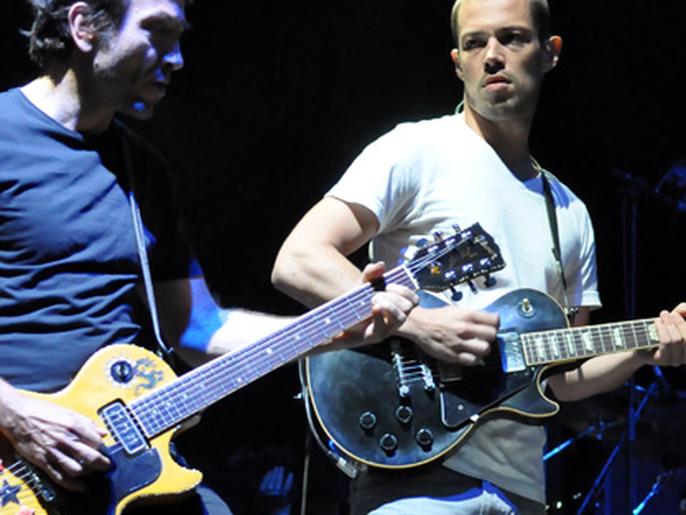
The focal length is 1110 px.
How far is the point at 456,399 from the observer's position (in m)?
3.29

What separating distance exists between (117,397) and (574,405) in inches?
179

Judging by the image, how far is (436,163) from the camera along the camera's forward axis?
11.9 feet

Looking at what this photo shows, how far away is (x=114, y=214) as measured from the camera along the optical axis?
2.97 metres

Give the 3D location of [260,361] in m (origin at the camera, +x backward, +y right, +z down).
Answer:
(-3.00, -0.22, 0.28)

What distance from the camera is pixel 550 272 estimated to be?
3.67 meters

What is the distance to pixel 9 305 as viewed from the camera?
277 centimetres

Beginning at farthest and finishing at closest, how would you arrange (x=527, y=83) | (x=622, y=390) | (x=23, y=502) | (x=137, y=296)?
1. (x=622, y=390)
2. (x=527, y=83)
3. (x=137, y=296)
4. (x=23, y=502)

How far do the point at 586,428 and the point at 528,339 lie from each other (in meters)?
3.82

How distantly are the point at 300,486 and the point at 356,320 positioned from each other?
3.50 m

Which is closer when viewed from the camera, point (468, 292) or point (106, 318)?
point (106, 318)

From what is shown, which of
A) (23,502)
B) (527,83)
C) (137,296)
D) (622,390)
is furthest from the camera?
(622,390)

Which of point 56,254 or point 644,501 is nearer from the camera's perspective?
point 56,254

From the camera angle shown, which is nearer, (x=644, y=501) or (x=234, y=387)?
(x=234, y=387)

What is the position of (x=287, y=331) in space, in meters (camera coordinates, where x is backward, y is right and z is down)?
(-3.06, -0.15, 0.20)

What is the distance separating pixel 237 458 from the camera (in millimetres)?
6379

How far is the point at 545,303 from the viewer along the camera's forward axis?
3478mm

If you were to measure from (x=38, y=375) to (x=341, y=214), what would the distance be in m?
1.13

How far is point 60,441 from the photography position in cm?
258

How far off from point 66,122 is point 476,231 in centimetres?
123

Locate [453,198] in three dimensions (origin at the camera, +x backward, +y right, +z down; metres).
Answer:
(-3.58, 0.36, -0.19)

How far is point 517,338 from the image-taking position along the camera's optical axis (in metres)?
3.39

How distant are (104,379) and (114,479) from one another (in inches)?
9.9
